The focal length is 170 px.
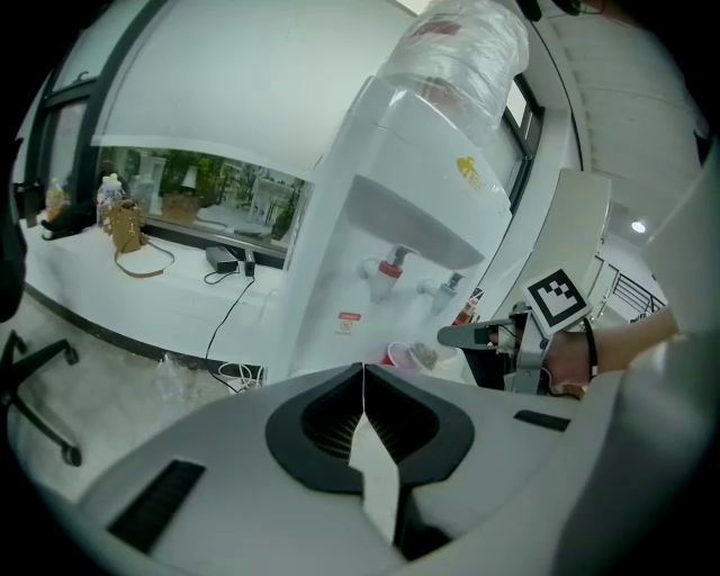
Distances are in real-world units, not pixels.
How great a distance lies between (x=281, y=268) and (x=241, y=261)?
17.8 cm

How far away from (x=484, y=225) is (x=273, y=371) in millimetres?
367

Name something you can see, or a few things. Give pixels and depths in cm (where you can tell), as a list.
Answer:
- taps (388,270): 17.0 cm
- white tabletop (124,303)

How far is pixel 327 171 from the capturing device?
0.123 meters

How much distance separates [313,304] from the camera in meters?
0.203

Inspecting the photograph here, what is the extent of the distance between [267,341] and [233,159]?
75.3 cm

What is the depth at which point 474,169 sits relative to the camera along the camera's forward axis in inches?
6.16

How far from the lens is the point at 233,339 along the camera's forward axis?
0.464 meters

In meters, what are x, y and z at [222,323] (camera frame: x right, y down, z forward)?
(-0.420, 0.113, 0.423)

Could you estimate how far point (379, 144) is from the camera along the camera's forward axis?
12.1 cm

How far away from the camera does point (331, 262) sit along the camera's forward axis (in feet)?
0.628

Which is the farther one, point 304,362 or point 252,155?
point 252,155

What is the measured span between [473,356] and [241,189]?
97.6 centimetres

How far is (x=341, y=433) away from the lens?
73 millimetres

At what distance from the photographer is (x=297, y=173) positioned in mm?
618

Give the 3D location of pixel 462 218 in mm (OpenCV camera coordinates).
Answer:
(127, -84, 185)

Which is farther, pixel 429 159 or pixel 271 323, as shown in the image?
pixel 271 323
